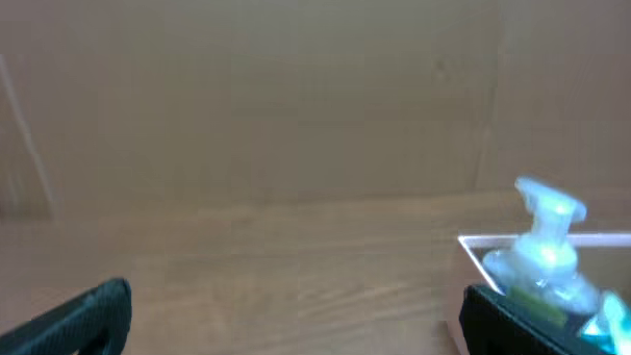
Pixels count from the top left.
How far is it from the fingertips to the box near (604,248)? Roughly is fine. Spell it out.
three hundred sixty-two millimetres
